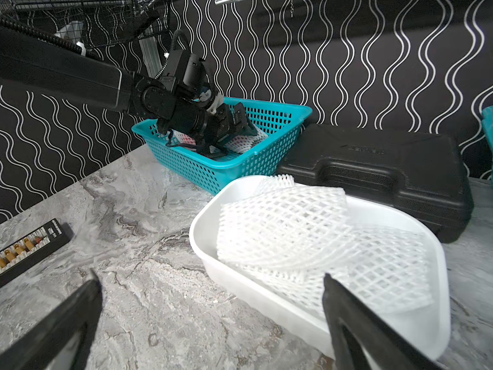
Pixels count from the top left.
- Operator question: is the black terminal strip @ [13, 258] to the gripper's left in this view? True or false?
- True.
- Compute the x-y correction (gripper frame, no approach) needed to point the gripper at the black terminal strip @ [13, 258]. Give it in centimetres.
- Left by 32.6cm, down by 19.5cm.
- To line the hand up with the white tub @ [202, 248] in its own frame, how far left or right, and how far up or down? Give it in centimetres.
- Left by 1.7cm, down by 11.8cm.
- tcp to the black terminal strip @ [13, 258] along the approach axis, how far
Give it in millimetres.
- 193mm.
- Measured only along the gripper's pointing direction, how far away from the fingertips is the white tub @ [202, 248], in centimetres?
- 14.1cm.
